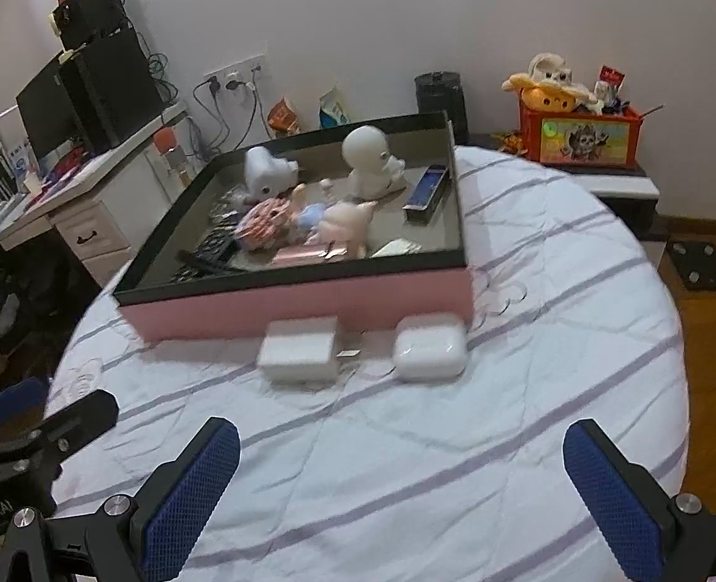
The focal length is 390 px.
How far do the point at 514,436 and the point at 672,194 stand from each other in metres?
1.457

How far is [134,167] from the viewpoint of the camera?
3.365 ft

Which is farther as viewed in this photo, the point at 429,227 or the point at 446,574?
the point at 429,227

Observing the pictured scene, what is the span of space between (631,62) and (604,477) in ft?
4.235

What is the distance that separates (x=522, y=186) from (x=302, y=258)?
21.4cm

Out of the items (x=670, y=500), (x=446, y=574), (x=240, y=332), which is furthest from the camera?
(x=240, y=332)

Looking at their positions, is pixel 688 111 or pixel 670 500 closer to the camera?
pixel 670 500

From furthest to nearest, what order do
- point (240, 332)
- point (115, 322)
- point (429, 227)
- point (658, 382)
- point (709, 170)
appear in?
point (709, 170)
point (115, 322)
point (429, 227)
point (240, 332)
point (658, 382)

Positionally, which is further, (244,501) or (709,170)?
(709,170)

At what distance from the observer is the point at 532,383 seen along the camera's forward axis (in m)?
0.198

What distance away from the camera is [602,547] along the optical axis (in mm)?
123

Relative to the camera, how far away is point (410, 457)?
0.187 metres

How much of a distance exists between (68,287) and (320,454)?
1949mm

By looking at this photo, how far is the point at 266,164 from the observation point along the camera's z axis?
0.386 m

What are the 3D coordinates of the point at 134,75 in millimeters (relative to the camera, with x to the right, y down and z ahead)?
(-766, -723, 1000)

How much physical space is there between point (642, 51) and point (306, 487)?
134.0 centimetres

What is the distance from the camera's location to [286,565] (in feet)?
0.519

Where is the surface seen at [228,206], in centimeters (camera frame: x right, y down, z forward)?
(-14.5, -9.4, 41.3)

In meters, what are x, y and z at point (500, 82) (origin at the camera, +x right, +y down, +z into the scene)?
(0.412, -0.639, 0.995)

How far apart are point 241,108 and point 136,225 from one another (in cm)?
52.4

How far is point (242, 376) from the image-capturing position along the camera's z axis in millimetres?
258

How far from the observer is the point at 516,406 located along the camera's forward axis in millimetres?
191

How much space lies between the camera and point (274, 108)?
1120mm
